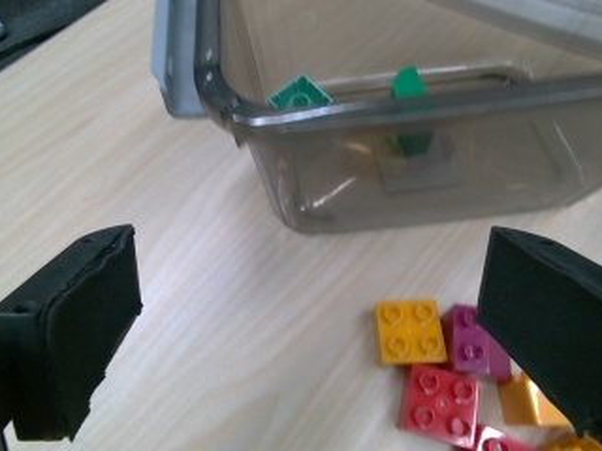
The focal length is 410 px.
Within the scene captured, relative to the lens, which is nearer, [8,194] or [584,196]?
[584,196]

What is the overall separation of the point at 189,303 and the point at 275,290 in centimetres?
5.3

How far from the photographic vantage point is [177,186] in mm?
281

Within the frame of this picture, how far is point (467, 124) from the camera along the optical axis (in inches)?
5.57

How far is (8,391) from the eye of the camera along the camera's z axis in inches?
2.34

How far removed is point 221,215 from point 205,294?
0.179 feet

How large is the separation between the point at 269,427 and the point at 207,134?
20.3cm

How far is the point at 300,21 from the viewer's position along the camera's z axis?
0.296m

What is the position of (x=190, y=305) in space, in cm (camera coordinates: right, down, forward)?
(-6.7, 4.8, 24.3)

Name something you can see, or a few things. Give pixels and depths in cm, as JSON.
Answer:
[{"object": "bin", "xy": [399, 177], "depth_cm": 19.1}]

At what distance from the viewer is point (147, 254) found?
259 mm

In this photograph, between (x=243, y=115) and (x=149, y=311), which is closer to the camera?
(x=243, y=115)

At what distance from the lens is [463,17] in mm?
344

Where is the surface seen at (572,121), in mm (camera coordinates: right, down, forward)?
(103, -40, 161)

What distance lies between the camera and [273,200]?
229mm

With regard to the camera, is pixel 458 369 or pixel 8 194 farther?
pixel 8 194

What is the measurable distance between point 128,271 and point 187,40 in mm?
137

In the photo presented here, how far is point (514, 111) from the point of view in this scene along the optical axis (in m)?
0.138
